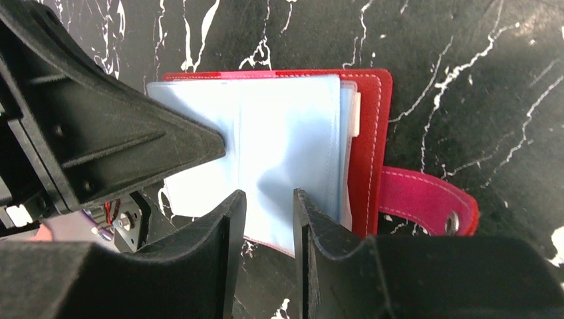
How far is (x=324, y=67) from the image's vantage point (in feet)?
0.436

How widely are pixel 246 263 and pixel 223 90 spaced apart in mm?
120

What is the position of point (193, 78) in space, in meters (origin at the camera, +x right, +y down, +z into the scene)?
(-0.058, -0.055, 0.186)

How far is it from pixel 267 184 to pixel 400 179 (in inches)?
2.78

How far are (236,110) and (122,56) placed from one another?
14.5 centimetres

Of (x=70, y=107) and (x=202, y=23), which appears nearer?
(x=70, y=107)

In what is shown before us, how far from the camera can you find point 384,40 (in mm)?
115

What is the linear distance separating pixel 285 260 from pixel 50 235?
1.962 ft

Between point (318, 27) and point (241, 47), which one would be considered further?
point (241, 47)

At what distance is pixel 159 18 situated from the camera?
7.76 inches

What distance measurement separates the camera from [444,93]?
4.20 inches

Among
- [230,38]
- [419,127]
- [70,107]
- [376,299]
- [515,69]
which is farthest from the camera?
[230,38]

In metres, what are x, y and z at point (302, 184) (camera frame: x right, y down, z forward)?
(0.010, 0.011, 0.148)

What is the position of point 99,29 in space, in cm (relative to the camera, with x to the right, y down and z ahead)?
(-16.1, -11.7, 25.1)

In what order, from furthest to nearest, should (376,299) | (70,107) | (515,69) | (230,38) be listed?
(230,38)
(70,107)
(515,69)
(376,299)

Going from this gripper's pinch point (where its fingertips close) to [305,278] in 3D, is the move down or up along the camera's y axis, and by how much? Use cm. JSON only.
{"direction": "down", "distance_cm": 2.3}

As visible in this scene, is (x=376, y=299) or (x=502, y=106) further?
(x=502, y=106)

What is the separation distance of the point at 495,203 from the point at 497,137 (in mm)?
24

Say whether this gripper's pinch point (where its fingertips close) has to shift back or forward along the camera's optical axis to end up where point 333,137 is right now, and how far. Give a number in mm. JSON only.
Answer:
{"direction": "back", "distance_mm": 19}

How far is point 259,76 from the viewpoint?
0.154 metres

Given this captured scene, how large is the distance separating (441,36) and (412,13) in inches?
0.55

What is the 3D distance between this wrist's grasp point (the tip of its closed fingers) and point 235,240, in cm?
3.0

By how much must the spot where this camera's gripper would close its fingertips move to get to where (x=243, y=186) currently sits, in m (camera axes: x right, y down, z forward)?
(-0.016, -0.003, 0.024)

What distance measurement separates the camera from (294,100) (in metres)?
0.138

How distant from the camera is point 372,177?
0.126 m

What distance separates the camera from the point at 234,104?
0.531 feet

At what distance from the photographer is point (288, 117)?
14.3 centimetres
